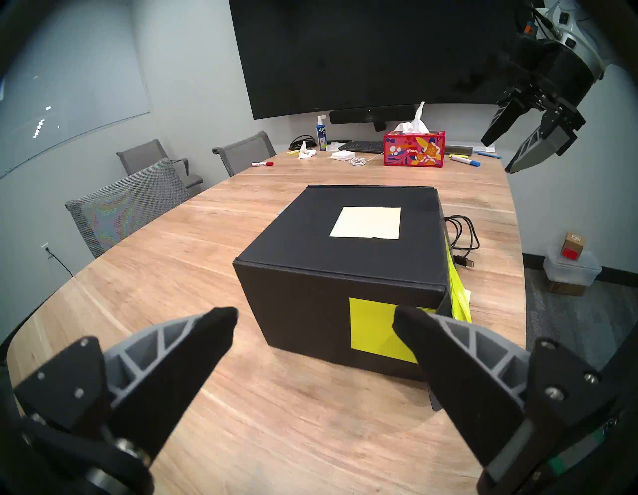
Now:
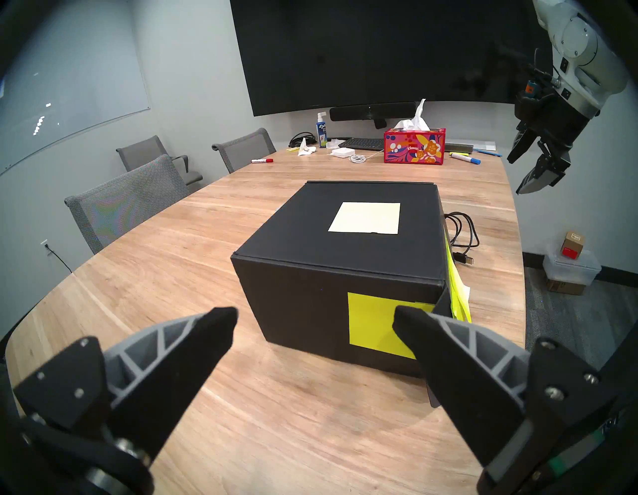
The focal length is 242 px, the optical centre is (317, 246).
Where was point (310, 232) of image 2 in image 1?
[312, 238]
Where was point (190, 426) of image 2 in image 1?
[193, 430]
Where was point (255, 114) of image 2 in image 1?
[255, 117]
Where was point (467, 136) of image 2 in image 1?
[466, 139]
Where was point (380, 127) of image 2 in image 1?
[380, 130]
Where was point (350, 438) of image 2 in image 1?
[352, 442]
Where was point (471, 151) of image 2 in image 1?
[470, 153]
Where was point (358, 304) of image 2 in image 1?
[359, 309]
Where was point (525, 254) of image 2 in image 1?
[526, 255]
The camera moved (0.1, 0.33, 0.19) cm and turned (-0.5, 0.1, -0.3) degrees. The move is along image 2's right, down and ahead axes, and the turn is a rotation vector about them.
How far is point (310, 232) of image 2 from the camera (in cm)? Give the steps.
Same point in image 1: (312, 238)
Lens distortion: small
Corrected for the turn = (312, 238) rotated by (0.5, -0.1, 0.3) degrees = (312, 236)
Shift in y = 236 − 232 = 4 px, too small to triangulate
Estimated depth ≈ 27.5 cm
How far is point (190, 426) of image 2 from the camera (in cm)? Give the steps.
Same point in image 1: (193, 430)
Lens distortion: too large to triangulate
Estimated depth ≈ 24.7 cm
